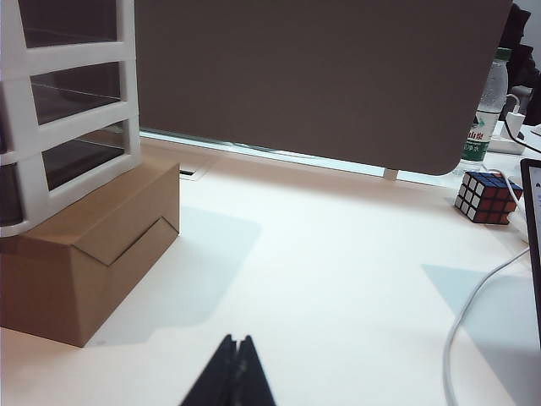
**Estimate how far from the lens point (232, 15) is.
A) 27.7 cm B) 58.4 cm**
B) 58.4 cm

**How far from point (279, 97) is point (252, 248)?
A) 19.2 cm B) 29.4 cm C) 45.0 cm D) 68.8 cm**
B) 29.4 cm

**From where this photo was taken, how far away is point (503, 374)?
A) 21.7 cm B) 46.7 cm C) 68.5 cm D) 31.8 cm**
D) 31.8 cm

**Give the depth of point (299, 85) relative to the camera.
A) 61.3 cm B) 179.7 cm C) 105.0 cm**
A) 61.3 cm

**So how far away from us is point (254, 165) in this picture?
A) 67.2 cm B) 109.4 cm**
A) 67.2 cm

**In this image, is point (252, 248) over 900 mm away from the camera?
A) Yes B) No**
B) No

